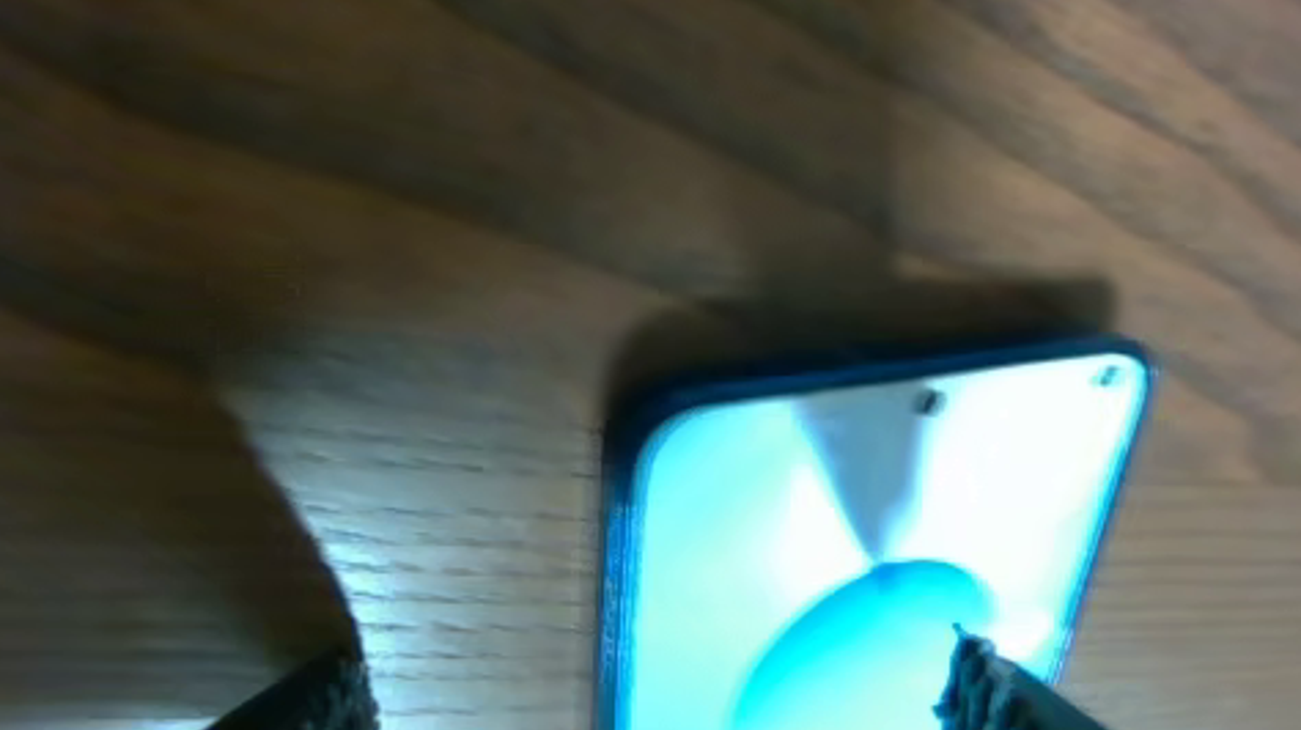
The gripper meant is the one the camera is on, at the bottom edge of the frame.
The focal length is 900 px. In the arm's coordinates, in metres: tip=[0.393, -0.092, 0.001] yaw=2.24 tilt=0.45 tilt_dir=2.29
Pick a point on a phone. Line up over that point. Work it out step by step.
Phone: at (857, 509)
Where the gripper would land: (631, 662)
Error right in the picture ≈ 0.027 m
Error up in the picture ≈ 0.015 m
Picture right, in the arm's axes = (cos(yaw), sin(yaw)) = (cos(2.24), sin(2.24)) = (-0.620, 0.784)
Picture up, in the arm's axes = (-sin(yaw), cos(yaw)) = (-0.784, -0.620)
Move = error right × picture right + error up × picture up = 0.027 × (-0.620, 0.784) + 0.015 × (-0.784, -0.620) = (-0.029, 0.012) m
New position = tip + move = (0.393, -0.092) + (-0.029, 0.012) = (0.364, -0.080) m
Distance to move = √((-0.029)² + 0.012²) = 0.031 m
Lined up already (within 0.02 m)? 0.031 ≥ 0.02, so no
